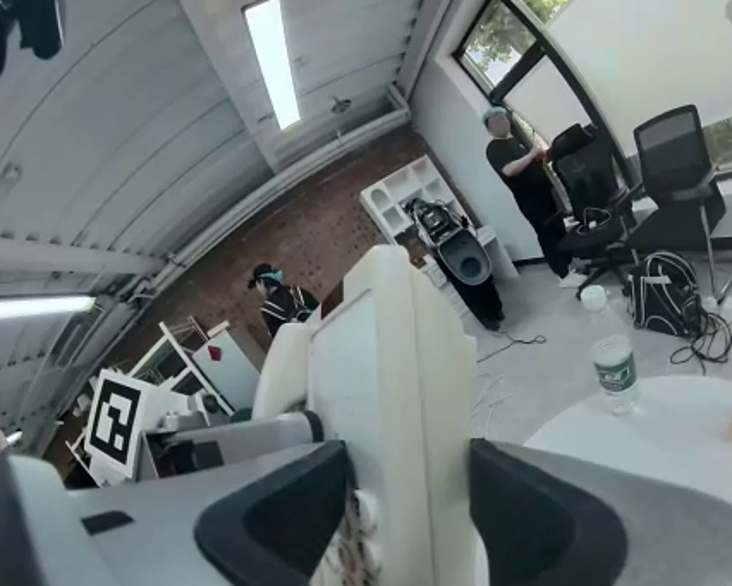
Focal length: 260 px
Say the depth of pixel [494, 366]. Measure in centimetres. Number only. 168.8
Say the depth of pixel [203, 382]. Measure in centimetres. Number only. 247.7
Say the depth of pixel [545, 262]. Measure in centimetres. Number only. 262.8
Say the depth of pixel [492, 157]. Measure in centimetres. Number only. 188.0
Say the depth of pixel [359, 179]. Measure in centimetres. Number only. 333.2
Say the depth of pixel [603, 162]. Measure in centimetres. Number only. 130.4
